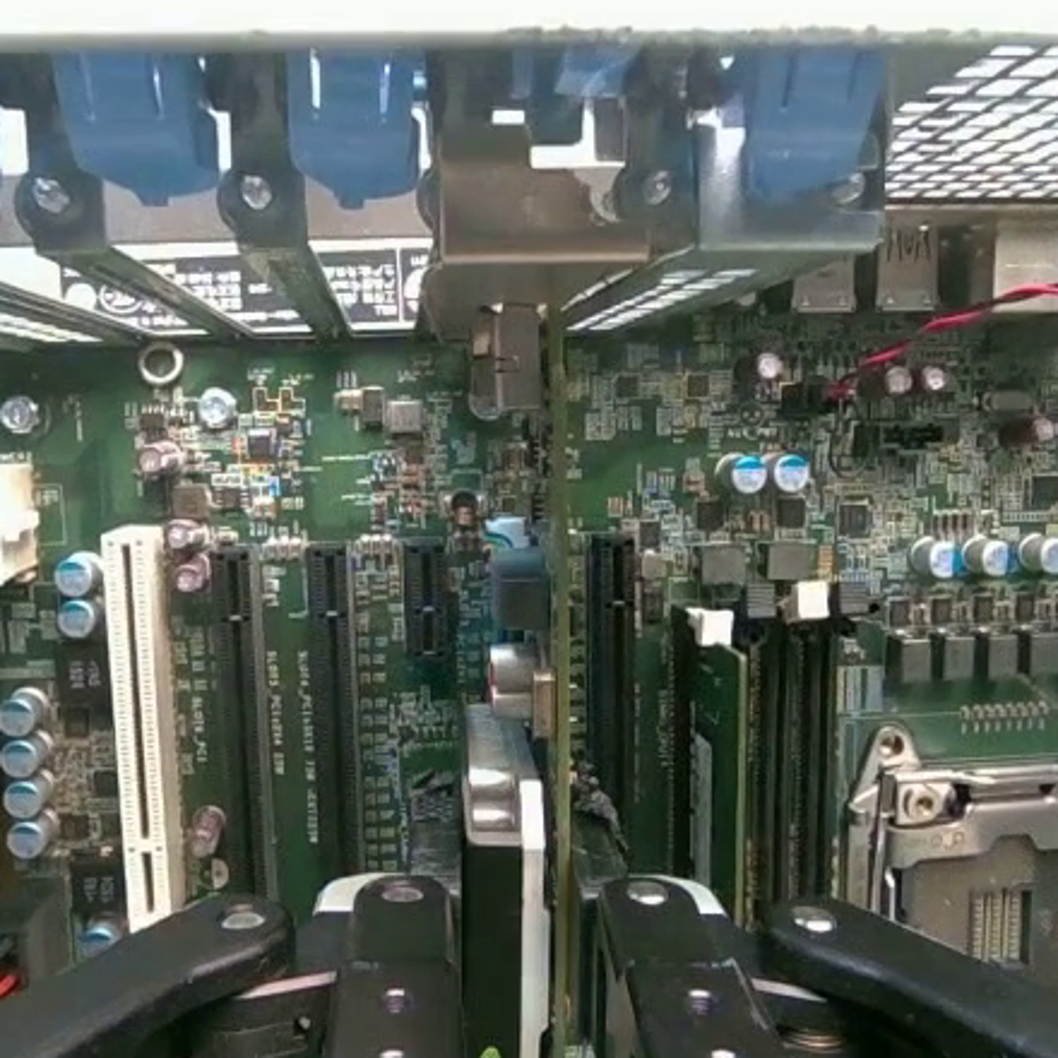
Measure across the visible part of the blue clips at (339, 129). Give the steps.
Real span ~ 1.2 cm
Opposite edges: (289, 129), (419, 129)
Apparent span = 419 - 289 = 130 px
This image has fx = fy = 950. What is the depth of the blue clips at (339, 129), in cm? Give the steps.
Depth = focal length * real span / apparent span = 950 * 1.2 / 130 = 8.8 cm
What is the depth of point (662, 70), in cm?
9.6
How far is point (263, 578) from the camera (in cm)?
21.4
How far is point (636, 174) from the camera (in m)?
0.101
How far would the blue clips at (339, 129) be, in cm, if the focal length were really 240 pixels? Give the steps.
Depth = focal length * real span / apparent span = 240 * 1.2 / 130 = 2.2 cm
